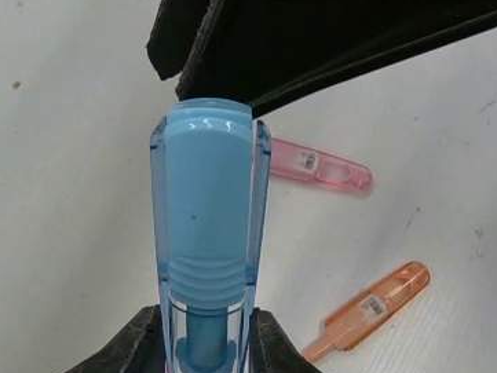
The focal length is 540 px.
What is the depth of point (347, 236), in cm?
40.2
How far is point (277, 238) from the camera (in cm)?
40.3
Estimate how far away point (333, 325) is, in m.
0.379
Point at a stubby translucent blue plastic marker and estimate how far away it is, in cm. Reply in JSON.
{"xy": [207, 216], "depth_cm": 12.7}
